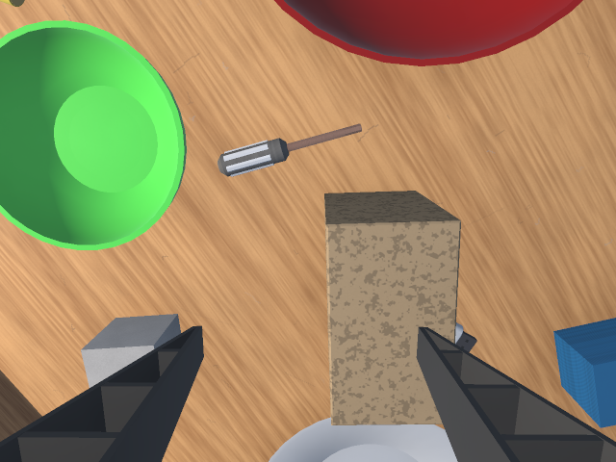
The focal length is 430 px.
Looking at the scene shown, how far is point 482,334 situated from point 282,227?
14.5 cm

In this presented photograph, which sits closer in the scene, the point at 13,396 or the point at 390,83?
the point at 390,83

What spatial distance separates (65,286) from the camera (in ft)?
0.897

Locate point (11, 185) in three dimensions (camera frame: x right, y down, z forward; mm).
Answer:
(-162, -25, 233)

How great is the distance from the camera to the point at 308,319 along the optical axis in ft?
0.899

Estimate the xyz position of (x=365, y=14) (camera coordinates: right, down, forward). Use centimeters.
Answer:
(2.9, -10.9, 21.6)

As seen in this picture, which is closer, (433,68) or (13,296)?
(433,68)

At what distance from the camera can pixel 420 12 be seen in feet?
0.718

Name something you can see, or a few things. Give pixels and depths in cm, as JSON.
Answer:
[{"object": "bowl", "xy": [85, 137], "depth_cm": 24.7}, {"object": "block", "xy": [126, 344], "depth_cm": 24.0}, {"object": "box", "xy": [386, 302], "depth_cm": 17.8}, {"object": "screwdriver", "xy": [271, 152], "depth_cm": 23.6}]

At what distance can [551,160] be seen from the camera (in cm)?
24.6

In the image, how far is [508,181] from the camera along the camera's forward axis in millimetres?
250

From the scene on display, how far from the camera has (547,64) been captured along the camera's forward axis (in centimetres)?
23.4

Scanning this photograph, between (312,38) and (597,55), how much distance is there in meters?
0.155

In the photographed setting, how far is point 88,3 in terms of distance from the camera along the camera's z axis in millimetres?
234

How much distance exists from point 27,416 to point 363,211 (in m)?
0.604

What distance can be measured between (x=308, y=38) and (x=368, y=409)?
0.192 metres

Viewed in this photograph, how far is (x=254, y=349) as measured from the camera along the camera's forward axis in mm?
280

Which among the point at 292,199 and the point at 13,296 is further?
the point at 13,296
